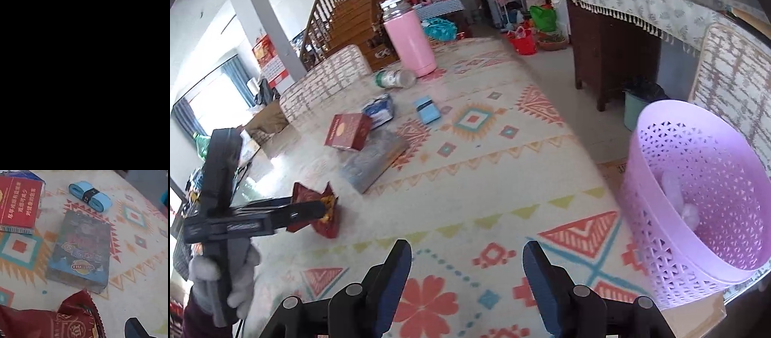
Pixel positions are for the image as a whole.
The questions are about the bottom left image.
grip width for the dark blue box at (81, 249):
5.4 cm
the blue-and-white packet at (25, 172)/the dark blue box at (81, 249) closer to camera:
The dark blue box
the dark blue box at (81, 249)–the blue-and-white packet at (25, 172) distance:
14.0 cm
